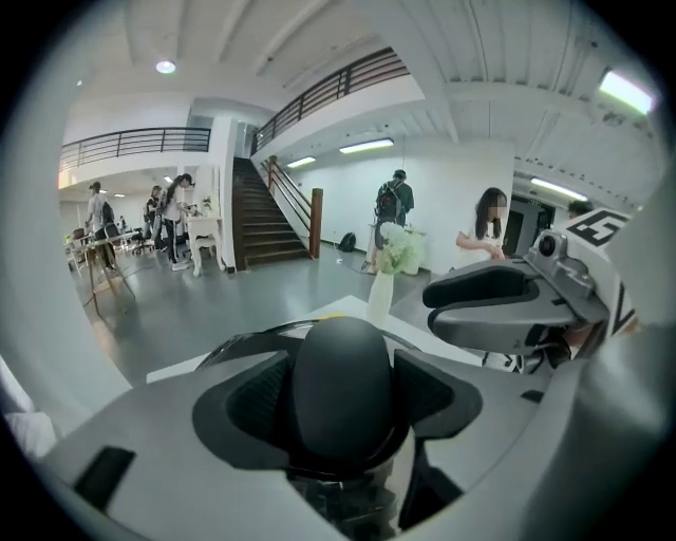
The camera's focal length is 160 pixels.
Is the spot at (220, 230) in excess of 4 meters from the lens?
no
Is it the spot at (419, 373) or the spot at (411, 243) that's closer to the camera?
spot at (419, 373)
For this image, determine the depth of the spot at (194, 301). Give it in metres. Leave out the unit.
1.35
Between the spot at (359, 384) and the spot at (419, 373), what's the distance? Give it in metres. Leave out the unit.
0.03
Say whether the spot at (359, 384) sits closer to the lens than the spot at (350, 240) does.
yes
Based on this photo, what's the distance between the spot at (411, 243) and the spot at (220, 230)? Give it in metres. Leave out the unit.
2.49
